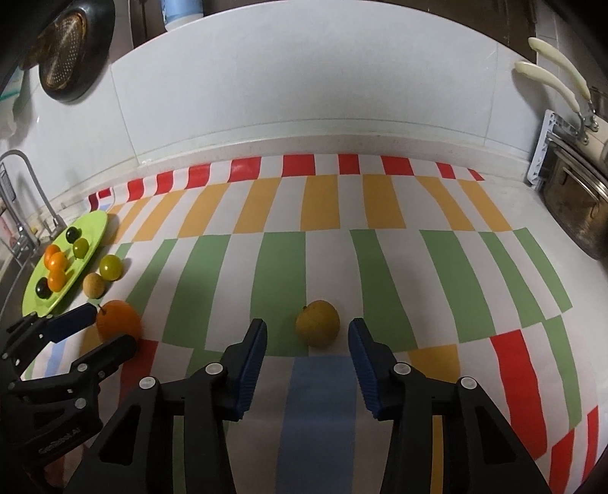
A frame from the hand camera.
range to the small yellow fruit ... 127 mm
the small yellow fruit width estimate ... 25 mm
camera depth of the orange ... 119 mm
